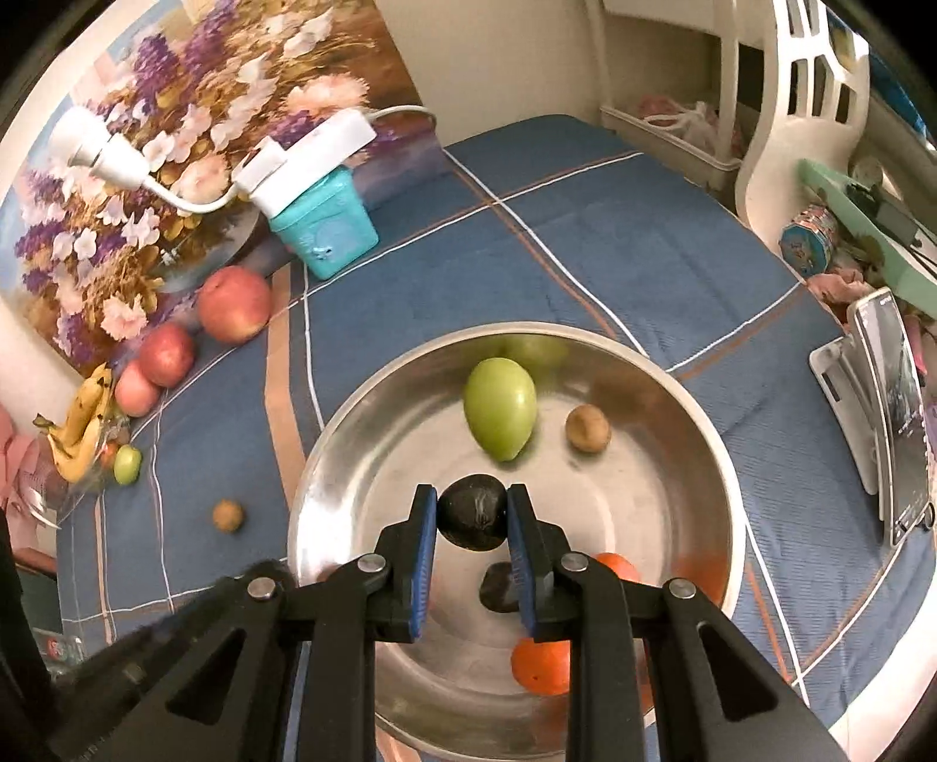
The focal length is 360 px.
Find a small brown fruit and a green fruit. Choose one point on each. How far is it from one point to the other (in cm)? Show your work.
Small brown fruit: pixel (587, 424), depth ≈ 17.0 cm
Green fruit: pixel (499, 398), depth ≈ 17.7 cm
Gap across the image ≈ 4.5 cm
Depth gap = 17.7 - 17.0 = 0.7 cm
Total distance = √(gap across the image² + depth gap²) = √(4.5² + 0.7²) = 4.6 cm
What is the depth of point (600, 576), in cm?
7.2
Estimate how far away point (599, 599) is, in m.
0.064
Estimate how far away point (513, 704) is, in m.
0.135
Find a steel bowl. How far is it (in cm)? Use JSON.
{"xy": [659, 498], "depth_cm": 16.2}
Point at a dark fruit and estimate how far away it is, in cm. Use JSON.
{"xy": [473, 503], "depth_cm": 11.2}
